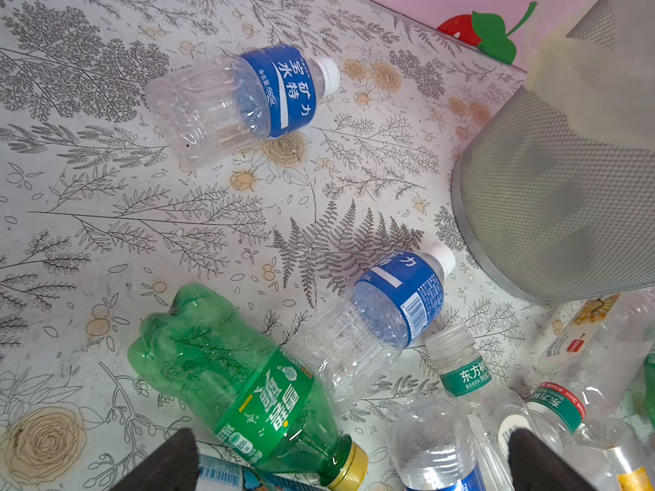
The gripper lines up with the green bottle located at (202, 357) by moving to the left.
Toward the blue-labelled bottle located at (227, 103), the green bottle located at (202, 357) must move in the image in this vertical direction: up.
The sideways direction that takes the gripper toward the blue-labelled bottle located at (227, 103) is left.
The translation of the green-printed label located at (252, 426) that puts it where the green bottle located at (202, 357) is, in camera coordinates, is 0.030 metres left, 0.036 metres up and 0.003 metres forward.
